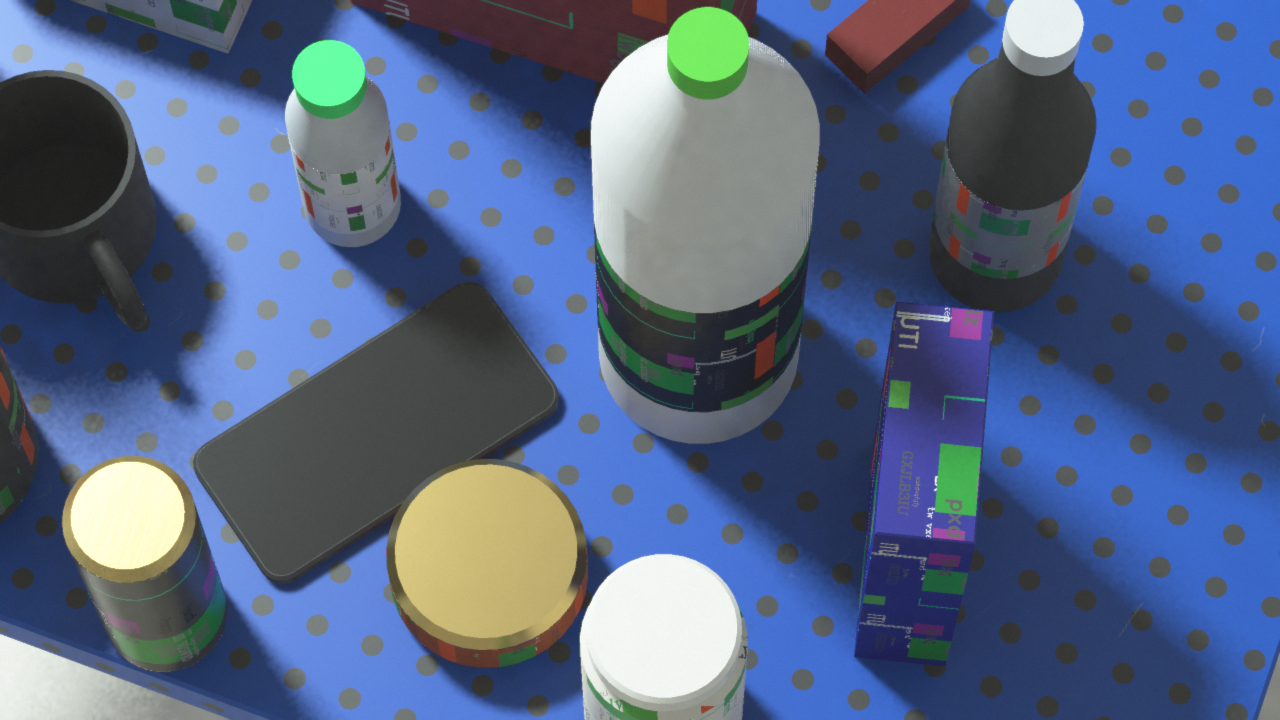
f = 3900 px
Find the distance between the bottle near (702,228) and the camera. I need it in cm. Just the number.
148
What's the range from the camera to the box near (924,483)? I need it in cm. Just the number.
152
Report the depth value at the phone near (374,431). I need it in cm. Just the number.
169
